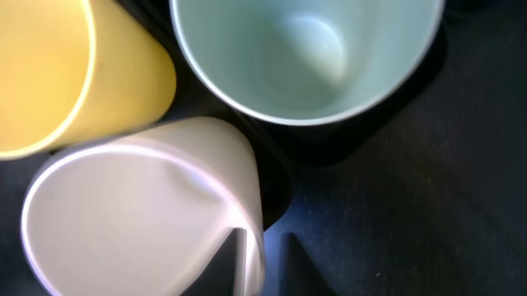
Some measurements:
**Question:** Which ways, and how much each, should the gripper shift so its fingertips land on the mint cup at column 305, row 57? Use a full sentence.
**Answer:** Reaching the mint cup at column 305, row 57 means the fingers travel 2.4 centimeters right, 4.7 centimeters up and 9.8 centimeters forward.

**Question:** From the wrist camera view, how far is the white cup at column 123, row 215 from the fingertips? Use a full sentence.
**Answer:** Distance from the claw tips to the white cup at column 123, row 215 is estimated at 5.9 centimeters.

